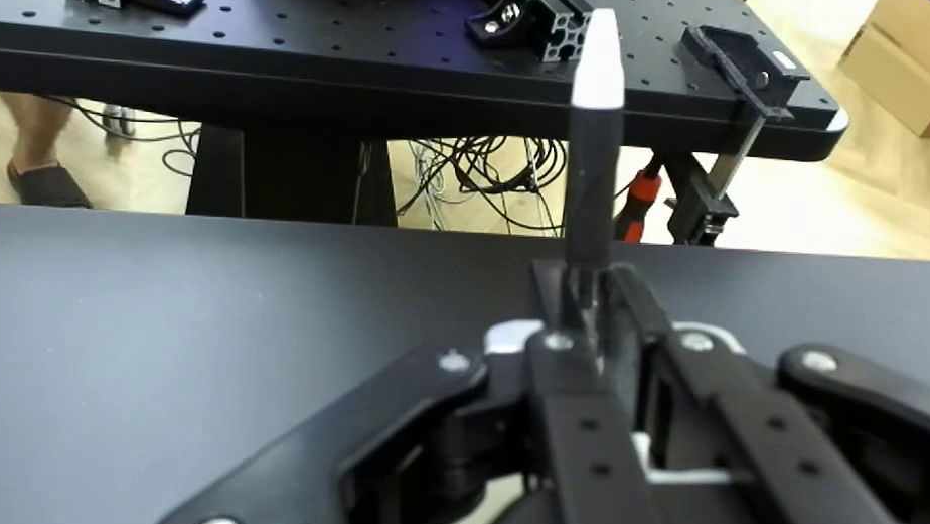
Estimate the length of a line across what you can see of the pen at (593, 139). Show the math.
Real size ≈ 1.1 cm
Edges: (569, 138), (621, 142)
Size in the image = √((621 - 569)² + (142 - 138)²) = 52 px
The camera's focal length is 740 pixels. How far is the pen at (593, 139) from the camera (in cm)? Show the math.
Distance = focal length · real size / size in the image = 740 · 1.1 / 52 = 15.7 cm
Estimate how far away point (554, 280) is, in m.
0.155
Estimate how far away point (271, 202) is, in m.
0.519
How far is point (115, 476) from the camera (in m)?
0.270
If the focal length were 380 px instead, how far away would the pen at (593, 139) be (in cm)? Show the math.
Distance = focal length · real size / size in the image = 380 · 1.1 / 52 = 8.0 cm
